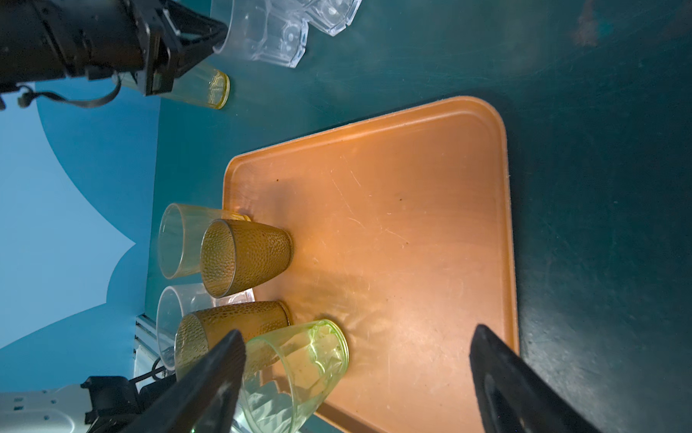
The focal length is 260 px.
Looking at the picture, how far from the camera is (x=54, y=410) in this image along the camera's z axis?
11.91 inches

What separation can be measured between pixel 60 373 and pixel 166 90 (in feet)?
2.197

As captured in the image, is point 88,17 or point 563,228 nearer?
point 563,228

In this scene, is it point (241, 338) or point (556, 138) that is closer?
point (241, 338)

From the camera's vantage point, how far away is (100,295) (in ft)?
2.006

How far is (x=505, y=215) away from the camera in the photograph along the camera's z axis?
179mm

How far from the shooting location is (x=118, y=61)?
0.226 m

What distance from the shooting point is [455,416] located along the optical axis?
204 millimetres

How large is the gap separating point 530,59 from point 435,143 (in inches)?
3.27

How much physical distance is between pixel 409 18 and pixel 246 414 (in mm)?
362

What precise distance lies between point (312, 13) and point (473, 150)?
20.8cm

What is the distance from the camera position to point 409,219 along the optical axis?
228mm

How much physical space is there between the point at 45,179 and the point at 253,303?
1.897 feet

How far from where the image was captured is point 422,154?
0.724ft

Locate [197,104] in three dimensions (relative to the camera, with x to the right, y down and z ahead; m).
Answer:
(-0.247, -0.176, 0.425)

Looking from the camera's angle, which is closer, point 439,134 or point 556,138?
point 556,138

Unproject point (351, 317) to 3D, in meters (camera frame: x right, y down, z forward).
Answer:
(0.006, 0.091, 0.264)

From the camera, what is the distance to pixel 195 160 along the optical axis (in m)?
0.506

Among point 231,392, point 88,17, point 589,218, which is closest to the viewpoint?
point 231,392

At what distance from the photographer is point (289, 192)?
0.325 meters

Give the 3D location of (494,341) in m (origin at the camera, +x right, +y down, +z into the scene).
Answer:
(0.048, 0.037, 0.086)

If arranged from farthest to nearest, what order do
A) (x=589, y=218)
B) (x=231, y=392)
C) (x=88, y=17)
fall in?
1. (x=88, y=17)
2. (x=589, y=218)
3. (x=231, y=392)

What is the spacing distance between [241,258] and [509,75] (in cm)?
26.8
